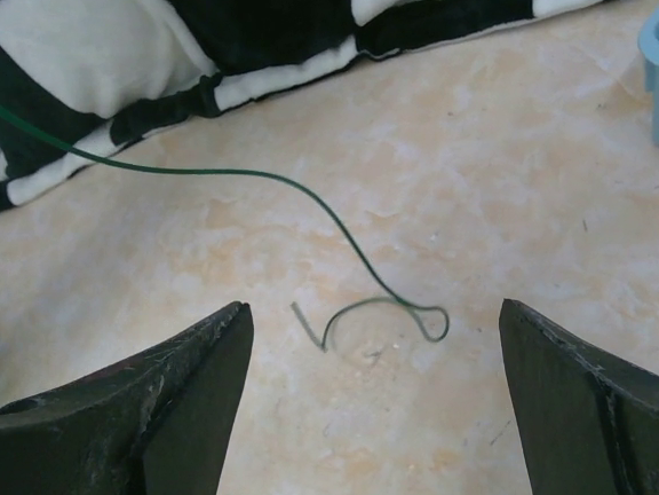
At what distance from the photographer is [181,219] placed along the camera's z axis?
44.0 cm

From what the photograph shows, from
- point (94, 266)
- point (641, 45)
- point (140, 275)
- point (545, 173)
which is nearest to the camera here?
point (641, 45)

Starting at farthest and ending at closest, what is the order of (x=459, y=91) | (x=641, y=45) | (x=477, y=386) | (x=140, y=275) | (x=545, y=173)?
1. (x=140, y=275)
2. (x=459, y=91)
3. (x=545, y=173)
4. (x=477, y=386)
5. (x=641, y=45)

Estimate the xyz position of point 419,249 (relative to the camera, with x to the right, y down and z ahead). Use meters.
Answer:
(0.058, 0.001, 0.314)

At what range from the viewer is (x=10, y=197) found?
0.57m

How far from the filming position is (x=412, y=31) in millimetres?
379

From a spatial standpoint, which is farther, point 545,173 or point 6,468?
point 545,173

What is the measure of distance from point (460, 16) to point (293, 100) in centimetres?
15.6

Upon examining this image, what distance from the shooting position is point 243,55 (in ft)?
1.44

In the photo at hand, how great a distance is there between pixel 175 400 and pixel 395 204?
0.845 ft

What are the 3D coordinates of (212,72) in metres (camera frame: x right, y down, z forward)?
(-0.107, -0.161, 0.471)

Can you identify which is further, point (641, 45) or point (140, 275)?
point (140, 275)

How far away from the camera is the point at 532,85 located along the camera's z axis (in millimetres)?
324

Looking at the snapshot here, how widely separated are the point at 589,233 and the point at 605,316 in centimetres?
4.9

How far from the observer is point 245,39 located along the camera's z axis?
0.42 metres

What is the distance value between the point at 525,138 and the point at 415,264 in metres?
0.11

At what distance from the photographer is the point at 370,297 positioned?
316 mm

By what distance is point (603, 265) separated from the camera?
25.3 centimetres

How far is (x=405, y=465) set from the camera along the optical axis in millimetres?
262

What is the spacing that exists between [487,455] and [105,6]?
41.6 cm

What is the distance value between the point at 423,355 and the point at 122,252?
298 millimetres

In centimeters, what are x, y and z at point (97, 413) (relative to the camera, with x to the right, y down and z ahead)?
(-3.3, 2.4, 7.5)

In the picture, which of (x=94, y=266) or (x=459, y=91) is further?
(x=94, y=266)
